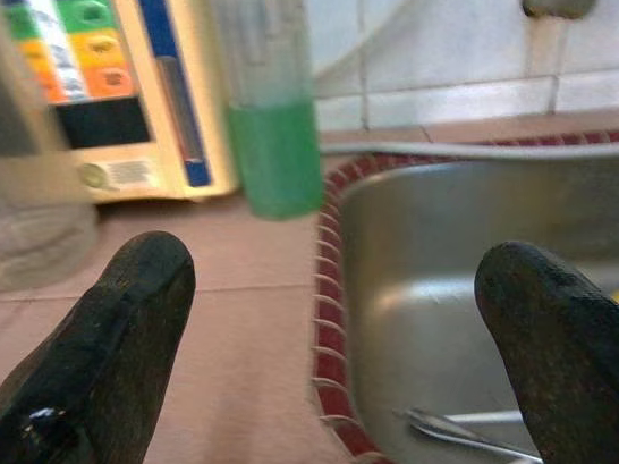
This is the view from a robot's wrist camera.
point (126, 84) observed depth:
0.287 meters
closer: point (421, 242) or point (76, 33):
Point (76, 33)
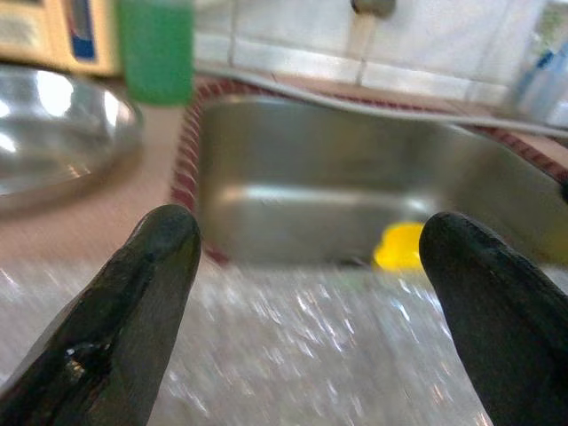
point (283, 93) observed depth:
0.435 meters
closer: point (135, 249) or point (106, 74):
Point (135, 249)
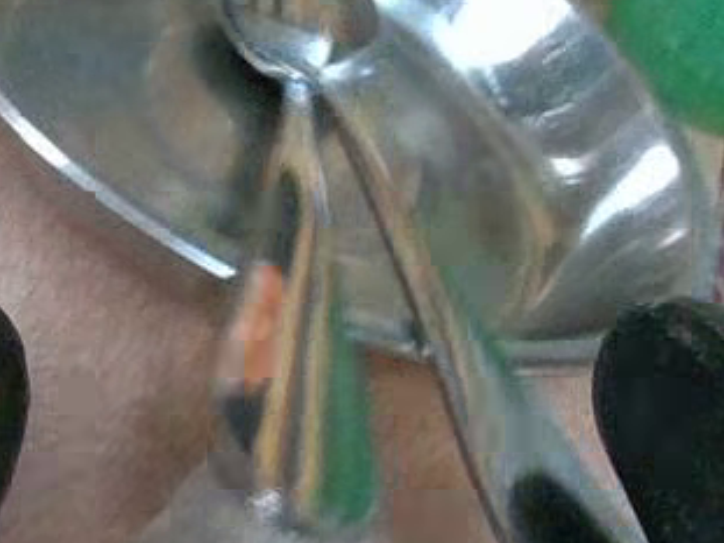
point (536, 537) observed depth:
0.092 meters
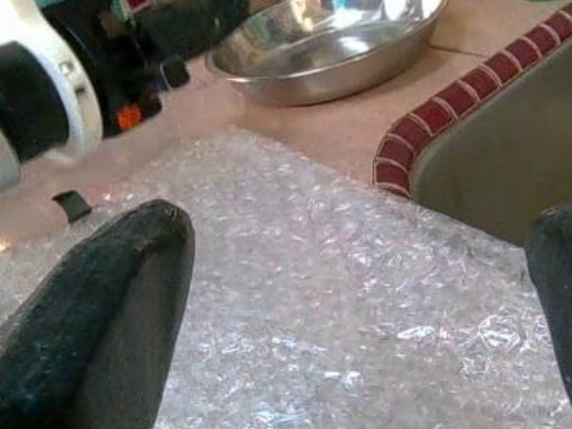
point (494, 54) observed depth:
0.326 meters
